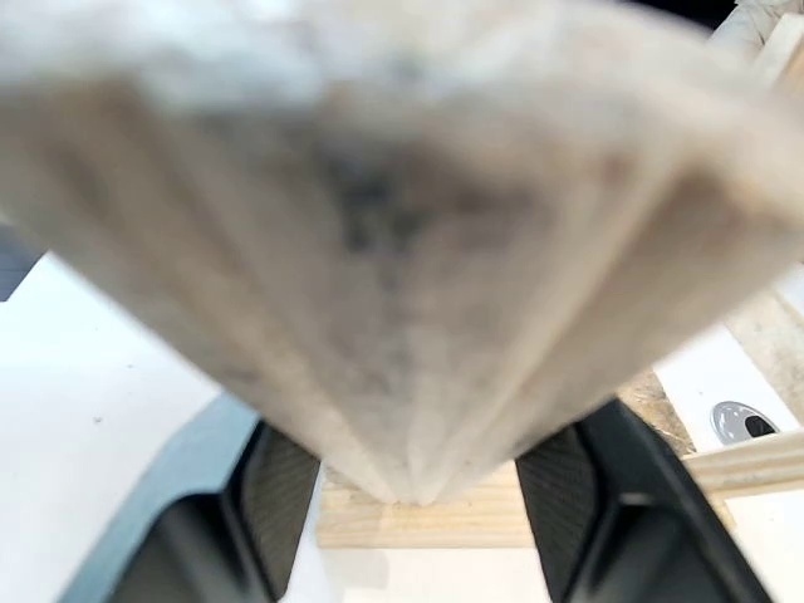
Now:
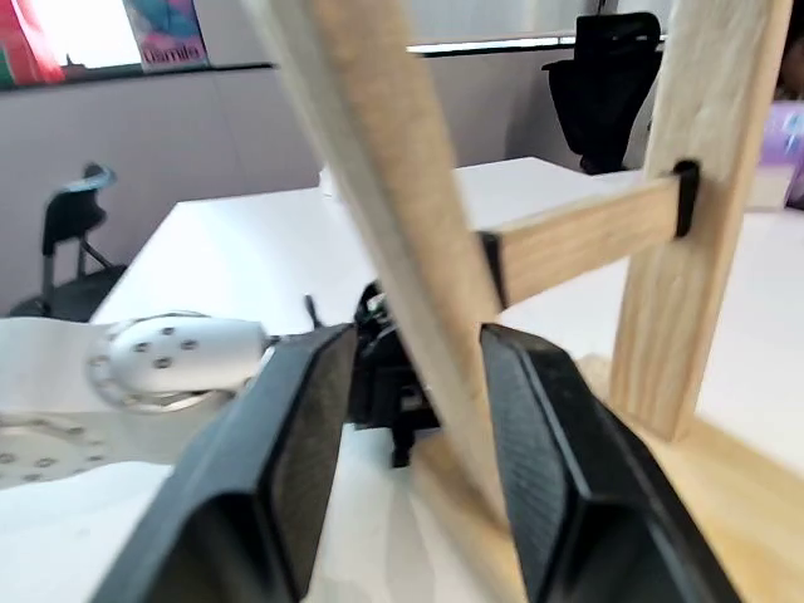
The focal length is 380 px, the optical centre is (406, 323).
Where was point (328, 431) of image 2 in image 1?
on the gripper
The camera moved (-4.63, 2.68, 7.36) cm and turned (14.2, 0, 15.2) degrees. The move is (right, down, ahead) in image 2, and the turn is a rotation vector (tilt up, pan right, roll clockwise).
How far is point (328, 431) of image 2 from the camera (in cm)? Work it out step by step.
In image 1: it moves with the camera, so can't triangulate
Depth ≈ 7.5 cm
